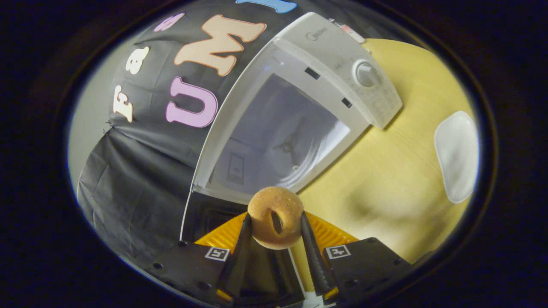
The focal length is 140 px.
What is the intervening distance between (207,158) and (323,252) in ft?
0.743

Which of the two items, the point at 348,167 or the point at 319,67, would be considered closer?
the point at 319,67

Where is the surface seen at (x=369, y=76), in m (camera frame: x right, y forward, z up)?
(0.117, 0.108, 0.113)

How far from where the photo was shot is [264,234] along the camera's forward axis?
111 mm

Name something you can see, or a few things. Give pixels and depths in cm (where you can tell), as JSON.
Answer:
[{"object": "white microwave oven", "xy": [334, 68], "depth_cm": 11.1}, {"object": "yellow table", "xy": [398, 171]}, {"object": "white plate", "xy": [457, 154]}, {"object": "sugared donut", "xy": [275, 216]}]

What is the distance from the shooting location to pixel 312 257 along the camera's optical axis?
0.064 metres

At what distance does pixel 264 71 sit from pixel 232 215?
308mm

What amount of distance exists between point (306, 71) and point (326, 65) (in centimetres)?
3.5

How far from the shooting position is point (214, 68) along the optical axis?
40.5 centimetres

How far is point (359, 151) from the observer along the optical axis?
0.230 meters

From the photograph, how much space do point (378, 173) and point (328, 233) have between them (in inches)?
6.53

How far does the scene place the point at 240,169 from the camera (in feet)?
1.189

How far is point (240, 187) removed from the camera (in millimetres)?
330

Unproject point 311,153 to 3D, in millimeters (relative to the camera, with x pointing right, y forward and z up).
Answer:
(77, 284, 7)

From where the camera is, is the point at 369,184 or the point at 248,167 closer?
the point at 369,184

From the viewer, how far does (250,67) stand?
0.415ft

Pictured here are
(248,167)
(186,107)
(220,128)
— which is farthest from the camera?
(186,107)

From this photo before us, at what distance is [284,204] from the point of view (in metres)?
0.124
